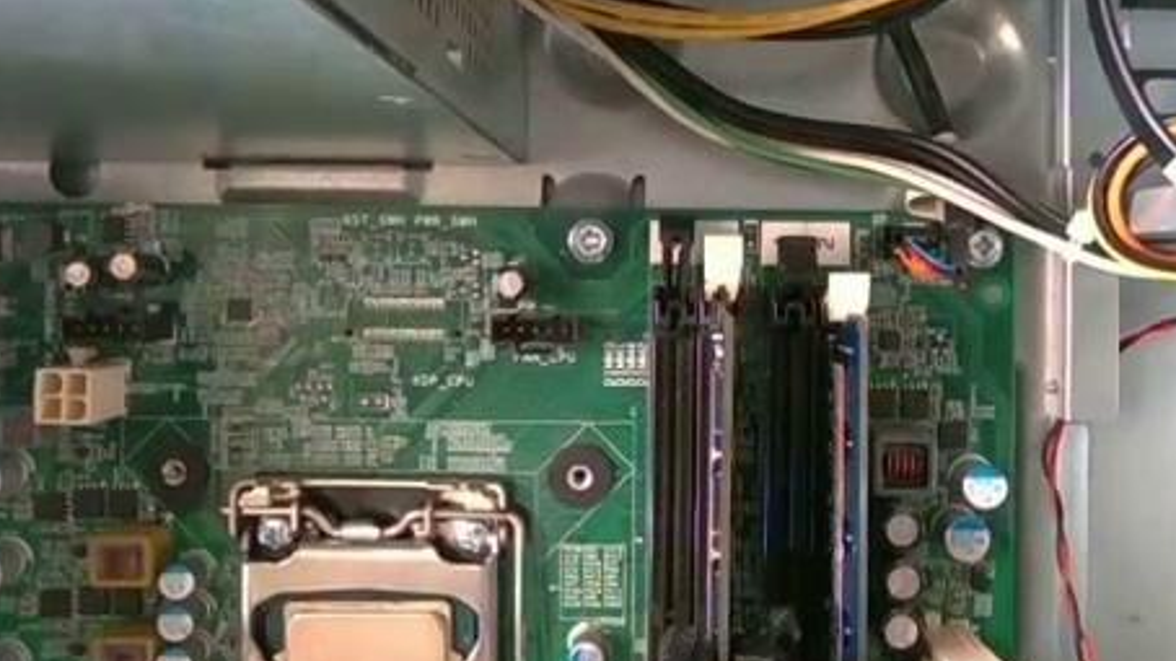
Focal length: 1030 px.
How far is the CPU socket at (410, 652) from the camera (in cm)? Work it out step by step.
Physical size ≈ 5.0 cm
Edge pixels: (242, 659), (522, 648)
Size in the image = √((522 - 242)² + (659 - 648)²) = 280 px
Distance = focal length × physical size / size in the image = 1030 × 5.0 / 280 = 18.4 cm
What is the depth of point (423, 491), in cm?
18.7
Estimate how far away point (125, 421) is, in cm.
18.8
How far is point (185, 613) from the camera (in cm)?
18.3
